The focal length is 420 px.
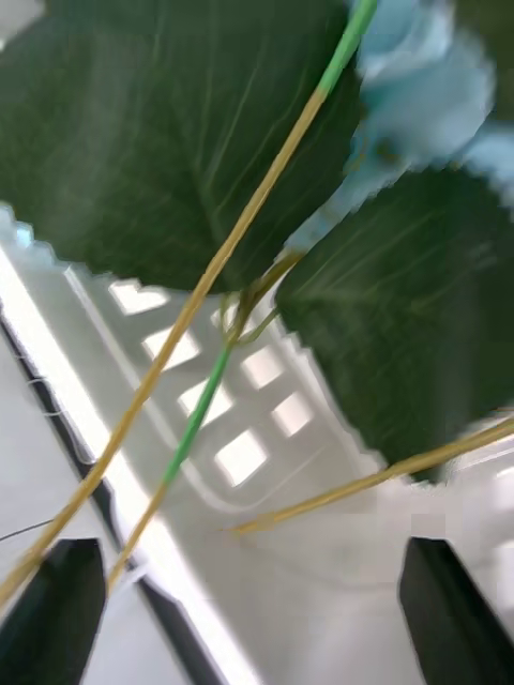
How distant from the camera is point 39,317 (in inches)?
5.61

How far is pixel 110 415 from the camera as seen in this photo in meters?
0.142

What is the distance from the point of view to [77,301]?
0.156 metres
